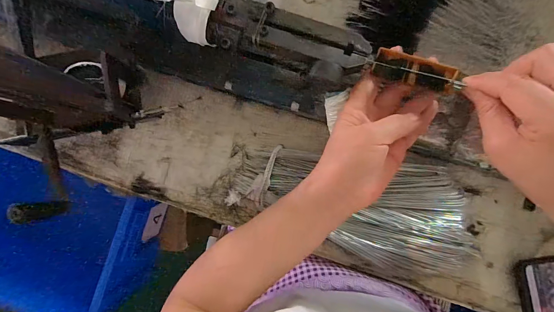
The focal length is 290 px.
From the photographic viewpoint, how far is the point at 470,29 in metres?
0.392

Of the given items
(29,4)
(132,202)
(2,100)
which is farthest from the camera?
(132,202)

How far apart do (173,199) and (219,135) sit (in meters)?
0.117

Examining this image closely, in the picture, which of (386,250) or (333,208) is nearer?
(333,208)

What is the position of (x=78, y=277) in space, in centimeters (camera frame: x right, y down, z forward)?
(-37.5, 23.0, 54.5)

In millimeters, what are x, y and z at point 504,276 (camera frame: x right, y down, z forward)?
(313, 165, 395)

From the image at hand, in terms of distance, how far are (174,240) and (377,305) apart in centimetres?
63.0

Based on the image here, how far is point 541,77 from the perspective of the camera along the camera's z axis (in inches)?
7.81

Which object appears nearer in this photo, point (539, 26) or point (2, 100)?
point (2, 100)

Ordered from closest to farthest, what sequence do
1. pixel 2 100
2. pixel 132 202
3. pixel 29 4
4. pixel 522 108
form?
pixel 522 108 < pixel 2 100 < pixel 29 4 < pixel 132 202

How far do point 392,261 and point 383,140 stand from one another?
0.235 metres

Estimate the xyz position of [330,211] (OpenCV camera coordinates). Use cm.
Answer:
(4.9, 5.1, 26.4)

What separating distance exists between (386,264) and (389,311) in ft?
0.299

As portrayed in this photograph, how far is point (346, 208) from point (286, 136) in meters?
0.176

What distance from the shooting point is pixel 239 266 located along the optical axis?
285mm

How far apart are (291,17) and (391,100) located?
124mm

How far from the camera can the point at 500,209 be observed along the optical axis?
39.9 centimetres

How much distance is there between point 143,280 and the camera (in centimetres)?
72.5

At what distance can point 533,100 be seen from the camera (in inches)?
7.58

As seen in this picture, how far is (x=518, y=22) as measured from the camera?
0.406 m

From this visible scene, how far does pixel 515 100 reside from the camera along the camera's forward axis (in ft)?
0.661

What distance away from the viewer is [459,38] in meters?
0.391

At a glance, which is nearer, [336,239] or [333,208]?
[333,208]
